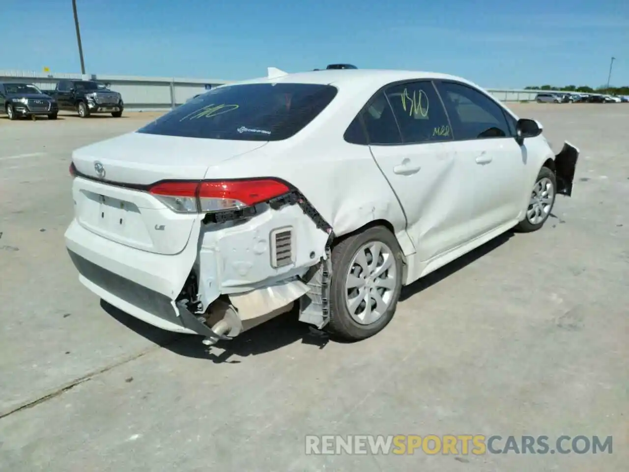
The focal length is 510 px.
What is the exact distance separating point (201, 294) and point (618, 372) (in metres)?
2.39

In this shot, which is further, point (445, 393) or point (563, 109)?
point (563, 109)

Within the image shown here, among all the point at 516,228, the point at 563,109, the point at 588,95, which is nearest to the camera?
the point at 516,228

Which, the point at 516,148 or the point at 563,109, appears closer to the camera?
the point at 516,148

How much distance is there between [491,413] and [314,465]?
959 millimetres

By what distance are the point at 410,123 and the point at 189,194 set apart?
5.77ft

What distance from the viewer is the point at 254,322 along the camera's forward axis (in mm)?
2842

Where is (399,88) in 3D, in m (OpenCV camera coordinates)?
(0.60, -1.04, 3.60)

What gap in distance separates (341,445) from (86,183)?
213cm

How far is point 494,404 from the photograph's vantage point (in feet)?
8.78

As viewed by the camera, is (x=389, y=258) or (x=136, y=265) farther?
(x=389, y=258)

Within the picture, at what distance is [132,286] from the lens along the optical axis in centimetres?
284

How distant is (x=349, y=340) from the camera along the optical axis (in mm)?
3295

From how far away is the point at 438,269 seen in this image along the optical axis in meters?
4.59

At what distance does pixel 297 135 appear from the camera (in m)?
2.87

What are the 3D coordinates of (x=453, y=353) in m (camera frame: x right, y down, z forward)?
(0.86, 0.73, 3.17)

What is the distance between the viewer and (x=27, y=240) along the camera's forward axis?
5328 mm

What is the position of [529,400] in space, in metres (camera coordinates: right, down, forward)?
(1.14, 0.87, 2.71)

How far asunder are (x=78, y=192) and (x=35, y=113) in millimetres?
22325

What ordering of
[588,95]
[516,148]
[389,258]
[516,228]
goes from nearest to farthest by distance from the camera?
1. [389,258]
2. [516,148]
3. [516,228]
4. [588,95]

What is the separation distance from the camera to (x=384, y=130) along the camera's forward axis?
3.36 metres

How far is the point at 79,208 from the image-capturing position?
3270mm

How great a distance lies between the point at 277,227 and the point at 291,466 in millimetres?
1127
